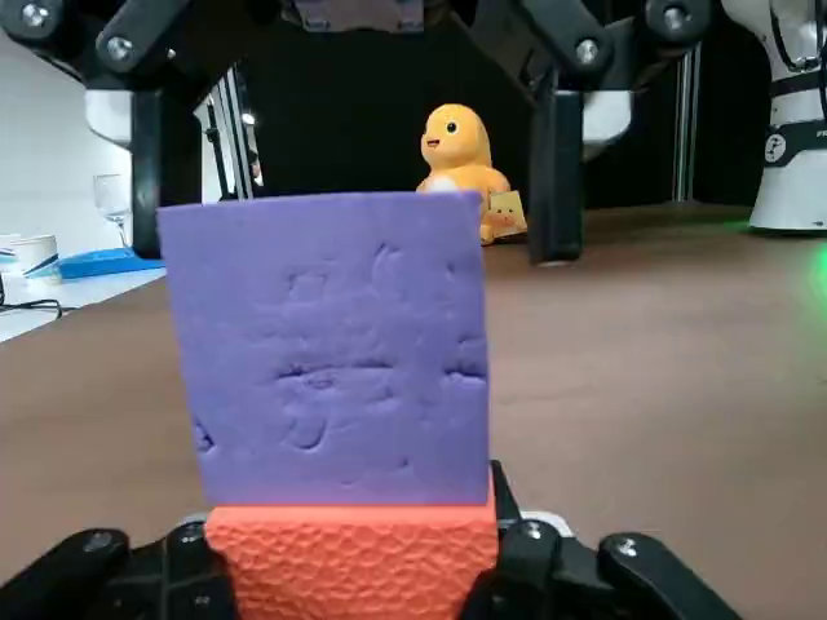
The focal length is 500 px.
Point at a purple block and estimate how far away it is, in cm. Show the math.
Pixel: (328, 313)
Endpoints: (318, 195), (335, 504)
Span in pixels = sqrt((335 - 318)^2 + (504 - 195)^2) = 309 px
Actual span: about 6.1 cm
Depth = focal length * actual span / span in pixels = 500 * 6.1 / 309 = 9.9 cm
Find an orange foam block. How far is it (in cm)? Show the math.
Pixel: (314, 562)
Endpoints: (229, 568), (495, 555)
Span in pixels = sqrt((495 - 229)^2 + (568 - 555)^2) = 266 px
Actual span: about 5.4 cm
Depth = focal length * actual span / span in pixels = 500 * 5.4 / 266 = 10.2 cm
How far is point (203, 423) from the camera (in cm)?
9.9
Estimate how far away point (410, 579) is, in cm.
9.9
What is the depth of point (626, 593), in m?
0.092
